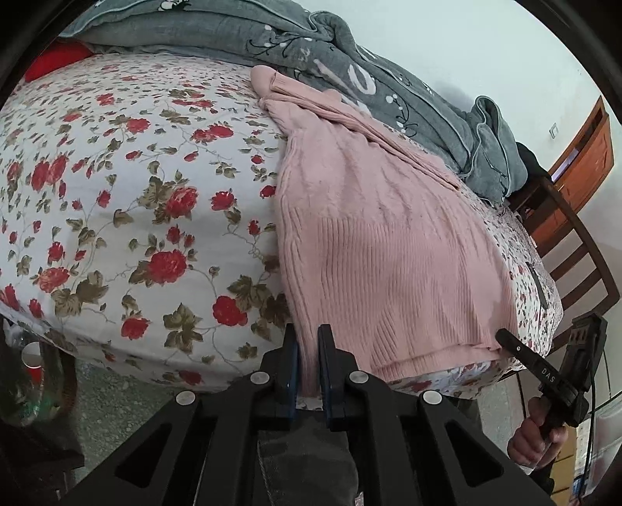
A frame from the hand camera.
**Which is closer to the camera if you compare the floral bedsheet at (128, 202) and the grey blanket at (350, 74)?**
the floral bedsheet

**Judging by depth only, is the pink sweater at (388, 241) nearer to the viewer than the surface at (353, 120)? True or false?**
true

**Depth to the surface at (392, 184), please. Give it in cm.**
about 20.7 centimetres

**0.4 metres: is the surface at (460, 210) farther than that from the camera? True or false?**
false

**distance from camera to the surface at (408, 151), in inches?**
about 11.9 inches

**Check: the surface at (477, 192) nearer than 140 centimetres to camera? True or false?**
true

